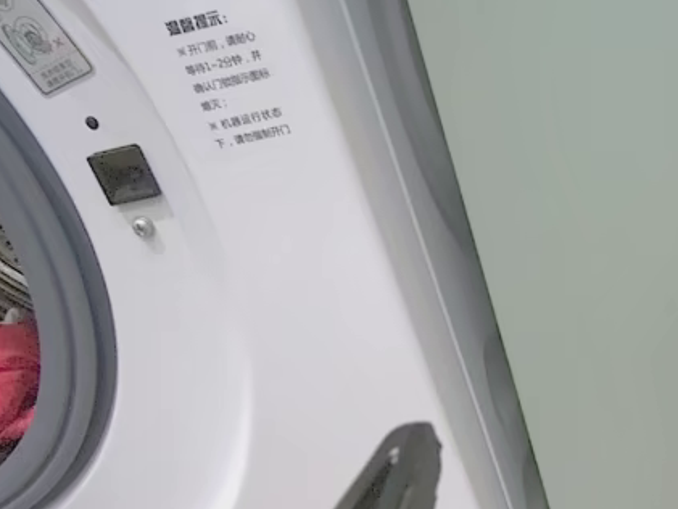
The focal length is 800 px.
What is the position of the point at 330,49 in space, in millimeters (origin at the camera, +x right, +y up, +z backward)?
(0, 77, -332)

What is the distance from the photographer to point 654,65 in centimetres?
31.0

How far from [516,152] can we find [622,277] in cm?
7.5

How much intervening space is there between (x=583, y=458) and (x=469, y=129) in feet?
0.588

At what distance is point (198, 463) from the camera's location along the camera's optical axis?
1.461 ft

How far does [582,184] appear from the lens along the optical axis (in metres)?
0.335

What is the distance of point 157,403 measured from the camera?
439 mm

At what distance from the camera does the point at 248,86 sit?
0.338m

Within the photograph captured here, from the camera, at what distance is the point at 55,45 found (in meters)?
0.373

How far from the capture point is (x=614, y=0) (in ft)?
1.001

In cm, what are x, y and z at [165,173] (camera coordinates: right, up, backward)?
(-6.9, 3.2, -38.2)

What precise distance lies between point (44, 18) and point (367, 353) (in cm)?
18.0

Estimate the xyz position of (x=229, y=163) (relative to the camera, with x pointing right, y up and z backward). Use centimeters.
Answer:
(-4.0, 3.5, -35.3)

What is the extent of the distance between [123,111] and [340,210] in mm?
96

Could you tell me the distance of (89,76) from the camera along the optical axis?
0.374 metres

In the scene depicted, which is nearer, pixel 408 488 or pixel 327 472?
pixel 408 488

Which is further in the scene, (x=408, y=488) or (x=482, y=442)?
(x=482, y=442)

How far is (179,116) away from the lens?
1.145ft

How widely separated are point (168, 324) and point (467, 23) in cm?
20.2

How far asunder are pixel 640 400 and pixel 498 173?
135mm
